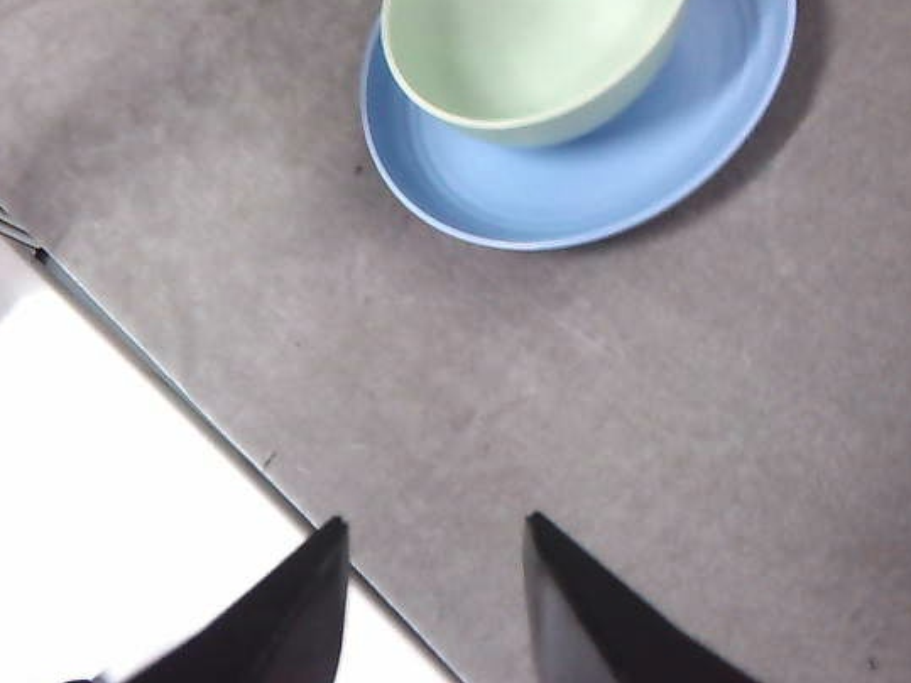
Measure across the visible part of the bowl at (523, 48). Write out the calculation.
True size: about 12.7 cm
Opposite edges: (384, 50), (670, 50)
Size in pixels = 670 - 384 = 286 px
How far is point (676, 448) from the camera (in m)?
0.307
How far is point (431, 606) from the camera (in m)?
0.329
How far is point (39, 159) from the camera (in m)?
0.512
